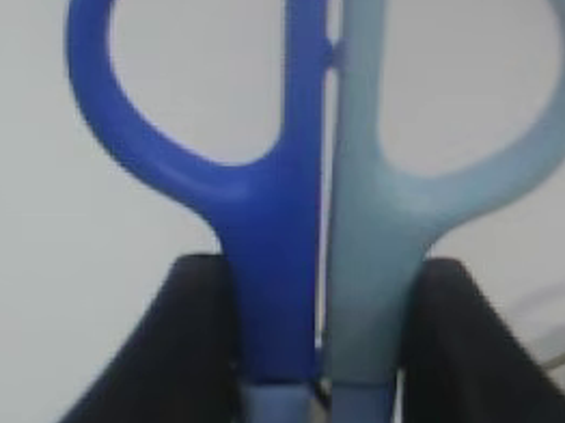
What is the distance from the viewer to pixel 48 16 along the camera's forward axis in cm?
60.5

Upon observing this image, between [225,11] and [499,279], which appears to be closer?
[499,279]

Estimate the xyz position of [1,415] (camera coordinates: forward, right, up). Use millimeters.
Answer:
(359, -91, -65)

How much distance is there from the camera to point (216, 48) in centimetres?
60.0

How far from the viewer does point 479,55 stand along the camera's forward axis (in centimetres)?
64.2

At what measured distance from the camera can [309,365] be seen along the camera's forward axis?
11.9cm

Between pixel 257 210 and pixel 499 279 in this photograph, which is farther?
pixel 499 279

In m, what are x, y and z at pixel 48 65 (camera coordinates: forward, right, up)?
(0.557, -0.124, 0.077)

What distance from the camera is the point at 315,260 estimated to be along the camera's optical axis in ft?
0.375

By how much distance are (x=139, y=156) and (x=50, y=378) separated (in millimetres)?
280

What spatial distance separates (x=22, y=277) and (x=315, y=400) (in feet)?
1.024

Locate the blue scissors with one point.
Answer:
[331,113]

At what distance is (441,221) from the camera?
114 millimetres

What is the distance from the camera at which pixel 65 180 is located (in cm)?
47.3

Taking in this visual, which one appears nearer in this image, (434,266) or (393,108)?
(434,266)

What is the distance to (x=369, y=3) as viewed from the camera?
103 mm

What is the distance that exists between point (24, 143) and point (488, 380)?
42.5 centimetres

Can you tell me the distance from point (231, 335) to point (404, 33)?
564mm
